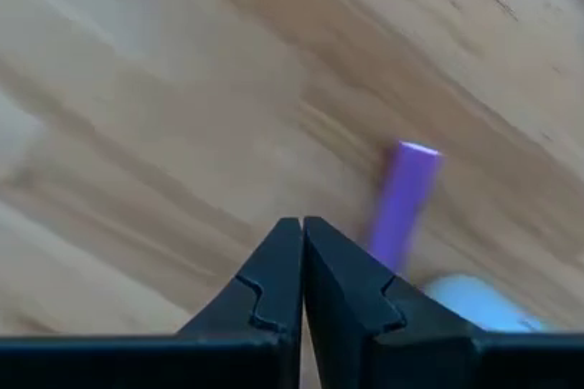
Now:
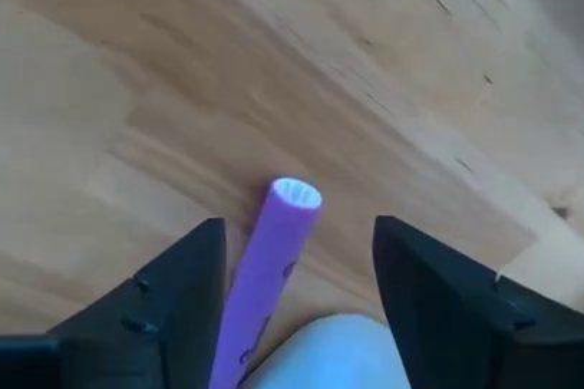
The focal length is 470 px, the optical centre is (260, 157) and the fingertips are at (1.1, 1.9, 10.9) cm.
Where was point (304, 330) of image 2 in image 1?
[428, 285]
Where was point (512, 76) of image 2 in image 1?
[575, 66]
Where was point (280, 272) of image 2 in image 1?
[409, 219]
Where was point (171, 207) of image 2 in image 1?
[326, 165]
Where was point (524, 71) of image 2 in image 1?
[583, 61]
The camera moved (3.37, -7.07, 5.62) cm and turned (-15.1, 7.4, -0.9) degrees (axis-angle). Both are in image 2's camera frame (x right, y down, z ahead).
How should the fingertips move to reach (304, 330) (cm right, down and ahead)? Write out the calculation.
Same point in image 1: (428, 285)
Lens distortion: small
Corrected for the turn = (428, 285) rotated by (15.1, -7.4, 0.9) degrees = (356, 158)
Shift in y = 158 - 330 = -172 px
Pixels from centre = 158 - 157 = 1 px
Depth = (focal length * move down - pixels from centre * move ahead) / shift = (470 * (-7.07) - 1 * 5.62) / (-172) = (-3322.9 - 5.62) / (-172) = -3328.52 / (-172) = 19.4 cm
Right of the camera = (x - centre x) * depth / focal length = (304 - 260) * 19.4 / 470 = 1.8 cm
Down from the camera = (y - centre y) * depth / focal length = (330 - 157) * 19.4 / 470 = 7.1 cm
Offset = (right, down, depth) - fingertips = (1.8, 7.1, 19.4) - (1.1, 1.9, 10.9) = (0.7, 5.2, 8.5) cm
Is that point where the fingertips would close? no
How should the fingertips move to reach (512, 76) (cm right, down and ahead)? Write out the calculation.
Same point in image 1: (575, 66)
Lens distortion: small
Corrected for the turn = (575, 66) rotated by (15.1, -7.4, 0.9) degrees = (518, -55)
Shift in y = -55 - 76 = -131 px
Pixels from centre = -55 - 157 = -212 px
Depth = (focal length * move down - pixels from centre * move ahead) / shift = (470 * (-7.07) - (-212) * 5.62) / (-131) = (-3322.9 - (-1191.44)) / (-131) = -2131.46 / (-131) = 16.3 cm
Right of the camera = (x - centre x) * depth / focal length = (512 - 260) * 16.3 / 470 = 8.7 cm
Down from the camera = (y - centre y) * depth / focal length = (76 - 157) * 16.3 / 470 = -2.8 cm
Offset = (right, down, depth) - fingertips = (8.7, -2.8, 16.3) - (1.1, 1.9, 10.9) = (7.6, -4.7, 5.4) cm
Is that point where the fingertips would close? no
